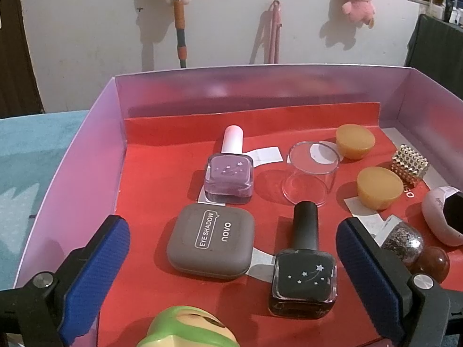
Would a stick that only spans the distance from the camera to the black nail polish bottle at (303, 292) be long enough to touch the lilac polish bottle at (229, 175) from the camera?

no

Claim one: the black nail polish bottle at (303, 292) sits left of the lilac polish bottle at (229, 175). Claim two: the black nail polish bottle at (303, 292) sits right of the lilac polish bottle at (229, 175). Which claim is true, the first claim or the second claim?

the second claim

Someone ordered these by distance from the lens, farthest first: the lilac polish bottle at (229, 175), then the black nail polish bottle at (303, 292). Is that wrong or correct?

correct

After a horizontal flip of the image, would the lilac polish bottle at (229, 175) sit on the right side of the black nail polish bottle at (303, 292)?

yes

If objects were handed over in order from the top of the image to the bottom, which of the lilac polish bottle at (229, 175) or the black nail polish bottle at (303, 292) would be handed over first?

the lilac polish bottle

